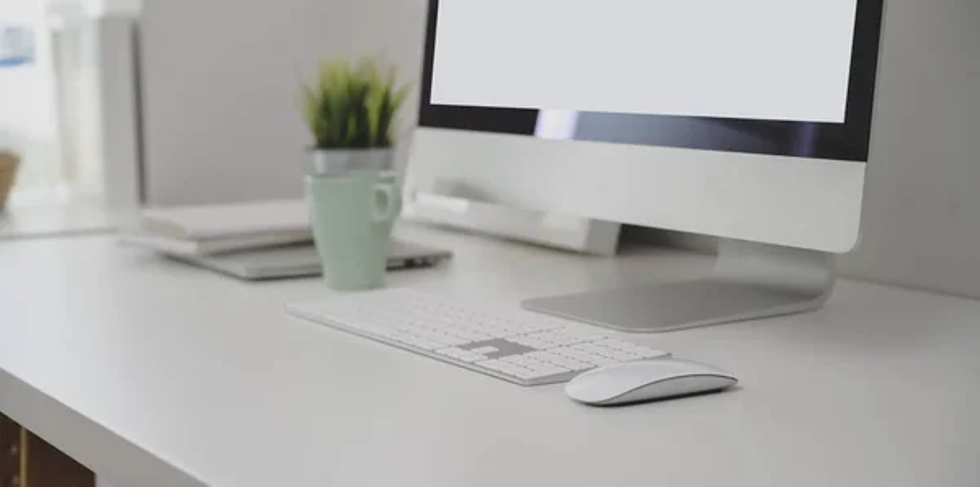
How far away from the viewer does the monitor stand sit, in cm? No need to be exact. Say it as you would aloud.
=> One hundred fifty centimetres
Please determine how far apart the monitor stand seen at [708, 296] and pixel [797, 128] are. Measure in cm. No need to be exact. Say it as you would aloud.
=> Twenty centimetres
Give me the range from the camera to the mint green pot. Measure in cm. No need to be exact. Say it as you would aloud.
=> One hundred fifty-seven centimetres
